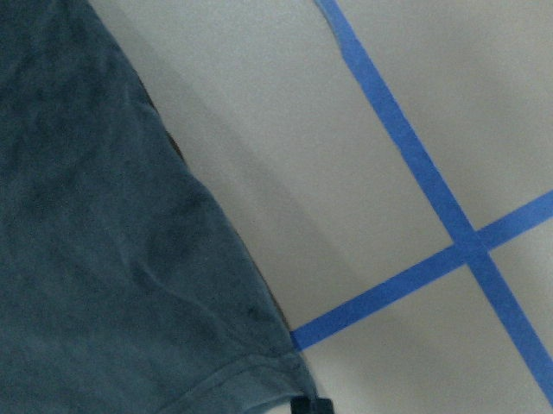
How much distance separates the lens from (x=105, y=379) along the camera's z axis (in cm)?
18.9

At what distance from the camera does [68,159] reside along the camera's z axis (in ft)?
0.62

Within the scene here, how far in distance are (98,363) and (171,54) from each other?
15.0 centimetres

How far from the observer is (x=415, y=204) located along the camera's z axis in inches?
6.88

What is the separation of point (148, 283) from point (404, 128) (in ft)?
0.44

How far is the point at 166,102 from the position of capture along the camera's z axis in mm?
190

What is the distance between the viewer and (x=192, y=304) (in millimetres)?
181

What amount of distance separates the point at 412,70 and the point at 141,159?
0.422ft

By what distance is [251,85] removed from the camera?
184mm

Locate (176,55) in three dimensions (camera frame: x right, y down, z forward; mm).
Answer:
(-48, -71, 189)

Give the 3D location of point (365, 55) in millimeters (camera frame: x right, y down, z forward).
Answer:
(39, -67, 177)

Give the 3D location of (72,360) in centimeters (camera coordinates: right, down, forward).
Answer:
(-9.8, 7.4, 19.0)

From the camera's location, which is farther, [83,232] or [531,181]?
[83,232]

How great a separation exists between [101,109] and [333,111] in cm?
10.9

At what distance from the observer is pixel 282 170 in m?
0.18

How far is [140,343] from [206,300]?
0.04 m

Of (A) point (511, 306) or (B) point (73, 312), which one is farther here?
(B) point (73, 312)

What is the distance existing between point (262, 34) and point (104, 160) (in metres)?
0.09

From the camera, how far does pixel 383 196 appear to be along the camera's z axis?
177 millimetres

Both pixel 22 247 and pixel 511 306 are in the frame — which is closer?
pixel 511 306

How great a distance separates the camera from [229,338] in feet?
0.58
